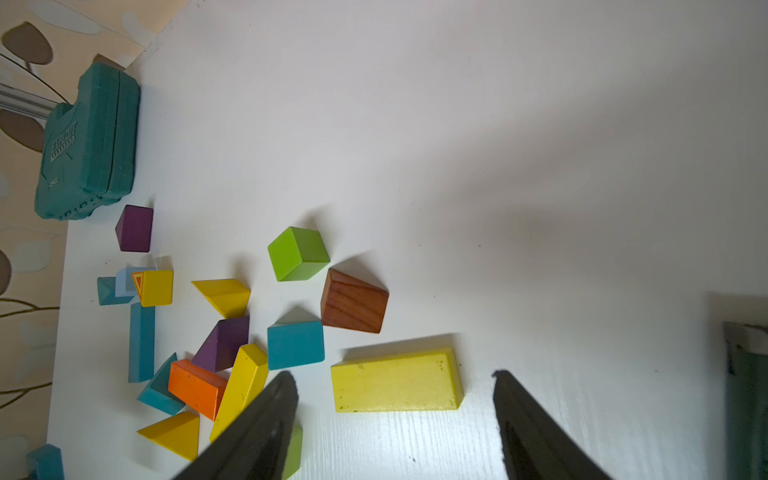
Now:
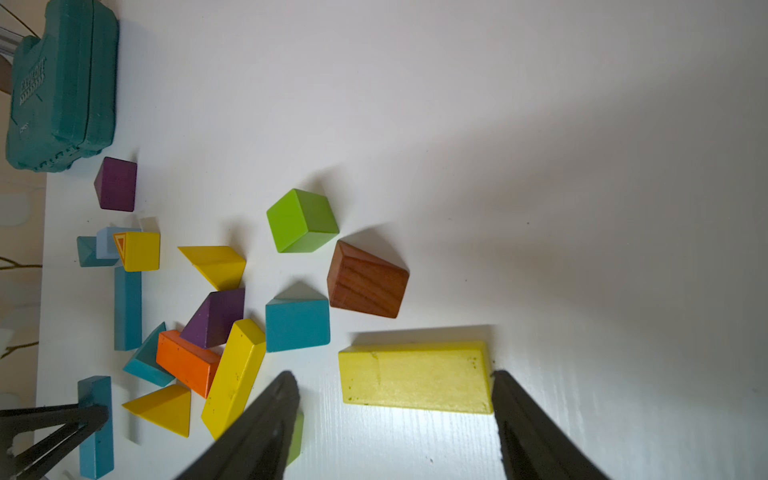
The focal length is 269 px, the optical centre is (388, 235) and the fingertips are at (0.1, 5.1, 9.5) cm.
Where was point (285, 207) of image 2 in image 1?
[283, 242]
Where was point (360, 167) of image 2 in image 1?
[347, 202]
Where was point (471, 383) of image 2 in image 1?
[440, 383]
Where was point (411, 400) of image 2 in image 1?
[392, 403]
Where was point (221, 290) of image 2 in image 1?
[228, 318]
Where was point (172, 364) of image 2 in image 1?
[183, 391]
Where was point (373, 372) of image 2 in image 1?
[359, 381]
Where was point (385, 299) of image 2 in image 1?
[368, 316]
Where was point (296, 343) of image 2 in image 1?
[294, 361]
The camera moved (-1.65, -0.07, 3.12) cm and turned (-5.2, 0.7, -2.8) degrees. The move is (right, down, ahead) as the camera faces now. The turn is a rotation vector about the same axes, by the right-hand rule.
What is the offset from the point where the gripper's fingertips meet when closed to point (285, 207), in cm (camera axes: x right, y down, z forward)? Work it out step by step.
Match in image 1: (283, 242)
Lens distortion: small
Without the rotation = (283, 242) rotated by (5.2, -0.7, 2.8) degrees = (279, 212)
Shift in x = 279 − 285 = -6 px, too small to triangulate
Depth ≈ 17.3 cm
Right of the camera = (x − centre x) × depth / focal length = (285 − 388) × 17.3 / 269 = -6.6 cm
Down from the camera = (y − centre y) × depth / focal length = (207 − 235) × 17.3 / 269 = -1.8 cm
Offset = (right, down, depth) − fingertips = (-6.6, -1.8, 17.3) − (0.1, 5.1, 9.5) = (-6.7, -6.9, 7.8) cm
Is that point where the fingertips would close? no
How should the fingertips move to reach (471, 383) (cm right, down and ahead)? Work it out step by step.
Match in image 1: (440, 383)
Lens distortion: small
Without the rotation = (440, 383) rotated by (5.2, -0.7, 2.8) degrees = (428, 355)
Shift in x = 428 − 471 = -43 px
Pixels from centre = 428 − 388 = 40 px
Depth = (focal length × move right − pixels from centre × move ahead) / shift = (269 × (-1.65) − 40 × 3.12) / (-43) = (-443.85 − 124.8) / (-43) = -568.65 / (-43) = 13.2 cm
Right of the camera ≈ 4.1 cm
Down from the camera ≈ 6.8 cm
Offset = (right, down, depth) − fingertips = (4.1, 6.8, 13.2) − (0.1, 5.1, 9.5) = (4.0, 1.7, 3.7) cm
Is that point where the fingertips would close? no
